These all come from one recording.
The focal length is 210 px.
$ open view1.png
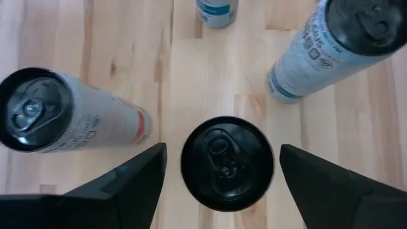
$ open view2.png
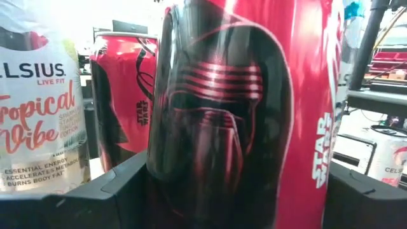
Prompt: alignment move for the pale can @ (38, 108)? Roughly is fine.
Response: Go 4 in left and 1 in up.

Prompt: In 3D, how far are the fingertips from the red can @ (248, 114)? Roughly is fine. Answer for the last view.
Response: Close to 2 in.

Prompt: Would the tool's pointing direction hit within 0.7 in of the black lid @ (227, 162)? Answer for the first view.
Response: Yes

